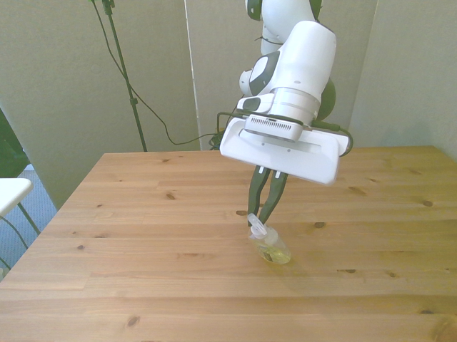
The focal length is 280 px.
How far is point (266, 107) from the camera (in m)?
0.450
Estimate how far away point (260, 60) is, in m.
0.522
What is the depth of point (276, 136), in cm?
45.9
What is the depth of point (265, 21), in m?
0.647
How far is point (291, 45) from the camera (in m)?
0.452
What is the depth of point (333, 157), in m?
0.411
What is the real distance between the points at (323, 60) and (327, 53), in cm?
1.3
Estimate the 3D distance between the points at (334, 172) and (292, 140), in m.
0.083
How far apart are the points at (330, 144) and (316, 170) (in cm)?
4.3
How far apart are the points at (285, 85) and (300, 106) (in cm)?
4.1
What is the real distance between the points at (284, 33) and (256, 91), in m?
0.211
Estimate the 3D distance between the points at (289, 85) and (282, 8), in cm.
27.9
